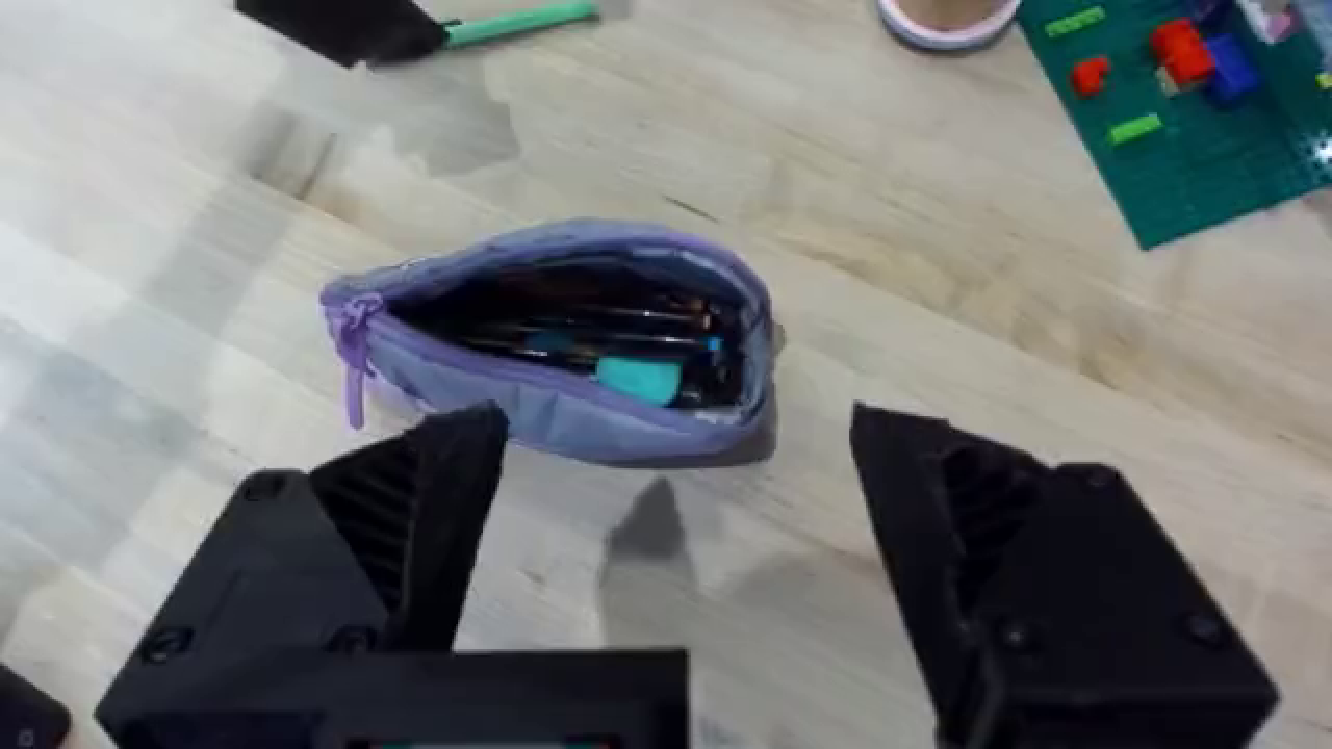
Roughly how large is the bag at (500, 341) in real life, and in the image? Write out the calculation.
Actual size ≈ 19.0 cm
Endpoints: (336, 341), (771, 341)
Size in the image = 771 − 336 = 435 px
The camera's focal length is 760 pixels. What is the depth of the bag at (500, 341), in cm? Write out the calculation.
Depth = focal length × actual size ÷ size in the image = 760 × 19.0 ÷ 435 = 33.2 cm
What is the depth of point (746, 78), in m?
0.437
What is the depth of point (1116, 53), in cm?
41.2
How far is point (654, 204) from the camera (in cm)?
42.4
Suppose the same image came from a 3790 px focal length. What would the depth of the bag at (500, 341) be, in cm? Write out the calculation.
Depth = focal length × actual size ÷ size in the image = 3790 × 19.0 ÷ 435 = 165.5 cm
